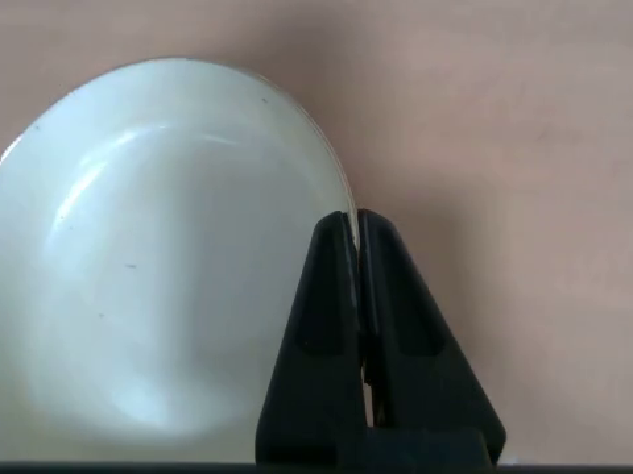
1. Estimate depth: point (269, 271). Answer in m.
0.145
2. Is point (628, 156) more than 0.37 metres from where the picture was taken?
nope
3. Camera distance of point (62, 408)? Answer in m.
0.151
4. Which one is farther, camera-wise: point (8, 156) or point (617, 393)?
point (8, 156)
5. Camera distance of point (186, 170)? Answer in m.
0.160
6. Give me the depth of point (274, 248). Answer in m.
0.145
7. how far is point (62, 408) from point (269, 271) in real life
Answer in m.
0.088
